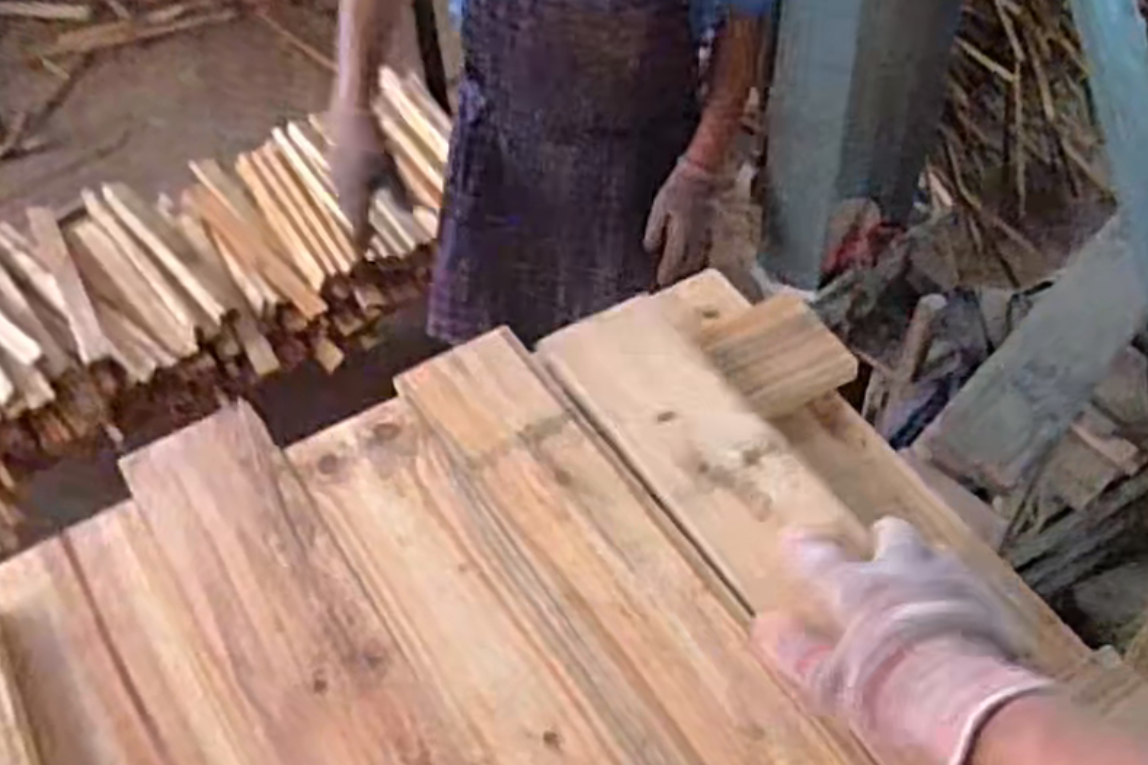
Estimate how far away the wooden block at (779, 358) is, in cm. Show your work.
Endpoints: (748, 306), (815, 402)
True size ≈ 8.0 cm
Apparent size = √((815 - 748)² + (402 - 306)²) = 117 px
Focal length ≈ 1060 px
Depth = focal length × true size / apparent size = 1060 × 8.0 / 117 = 72.5 cm
